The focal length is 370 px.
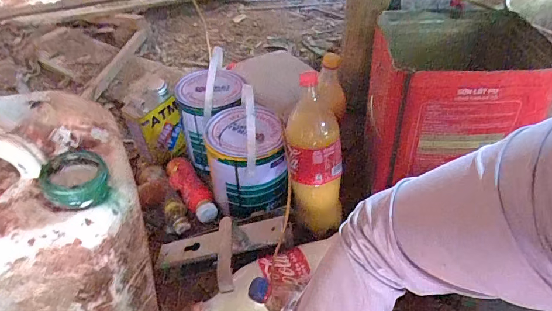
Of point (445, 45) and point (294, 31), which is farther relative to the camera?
point (294, 31)

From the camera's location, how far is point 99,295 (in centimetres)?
42.5

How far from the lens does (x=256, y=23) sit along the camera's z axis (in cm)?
147.9

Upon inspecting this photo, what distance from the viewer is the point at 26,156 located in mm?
379

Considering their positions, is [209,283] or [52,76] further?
[52,76]

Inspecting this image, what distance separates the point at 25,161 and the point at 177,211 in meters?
0.38

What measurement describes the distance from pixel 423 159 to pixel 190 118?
0.46 metres

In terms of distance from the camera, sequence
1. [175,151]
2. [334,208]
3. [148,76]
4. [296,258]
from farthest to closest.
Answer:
[148,76] → [175,151] → [334,208] → [296,258]

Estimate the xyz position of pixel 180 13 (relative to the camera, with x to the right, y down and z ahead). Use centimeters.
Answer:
(-37.3, -55.9, 146.8)

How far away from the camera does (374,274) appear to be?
12.20 inches

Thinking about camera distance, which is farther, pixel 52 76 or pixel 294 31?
pixel 294 31

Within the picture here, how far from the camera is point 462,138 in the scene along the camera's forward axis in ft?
1.84

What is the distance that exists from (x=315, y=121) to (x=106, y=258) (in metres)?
0.40

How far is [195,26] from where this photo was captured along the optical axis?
1.45 m

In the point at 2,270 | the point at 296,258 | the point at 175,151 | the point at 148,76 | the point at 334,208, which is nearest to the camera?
the point at 2,270

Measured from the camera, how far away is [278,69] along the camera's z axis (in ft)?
2.97

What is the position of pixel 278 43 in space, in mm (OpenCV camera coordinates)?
(8, -414, 1384)

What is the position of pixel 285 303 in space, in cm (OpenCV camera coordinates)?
(1.3, 19.2, 48.7)

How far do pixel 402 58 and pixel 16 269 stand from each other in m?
0.70

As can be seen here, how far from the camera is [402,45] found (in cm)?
72.3

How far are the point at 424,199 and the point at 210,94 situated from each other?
558mm

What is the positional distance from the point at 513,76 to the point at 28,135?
0.61 metres

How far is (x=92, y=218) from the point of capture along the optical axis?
0.37m
